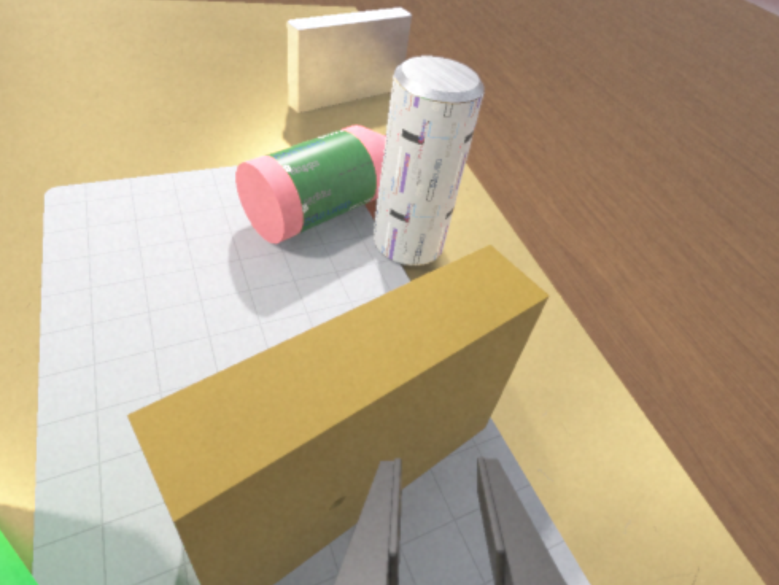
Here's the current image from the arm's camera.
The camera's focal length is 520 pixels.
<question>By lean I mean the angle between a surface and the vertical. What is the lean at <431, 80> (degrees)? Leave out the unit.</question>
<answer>89</answer>
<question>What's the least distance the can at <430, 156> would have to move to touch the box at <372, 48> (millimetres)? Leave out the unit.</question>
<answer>178</answer>
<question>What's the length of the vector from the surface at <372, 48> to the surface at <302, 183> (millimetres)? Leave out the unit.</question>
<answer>238</answer>
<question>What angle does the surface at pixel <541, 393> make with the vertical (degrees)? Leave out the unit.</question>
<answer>90</answer>
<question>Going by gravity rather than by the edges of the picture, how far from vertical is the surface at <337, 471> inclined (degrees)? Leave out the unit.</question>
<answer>0</answer>
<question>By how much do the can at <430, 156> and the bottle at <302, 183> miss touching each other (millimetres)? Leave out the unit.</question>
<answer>12</answer>
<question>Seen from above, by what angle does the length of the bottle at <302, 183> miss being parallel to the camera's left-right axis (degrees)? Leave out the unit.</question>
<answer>43</answer>
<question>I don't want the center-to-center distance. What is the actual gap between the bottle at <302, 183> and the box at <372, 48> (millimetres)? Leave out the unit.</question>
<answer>108</answer>
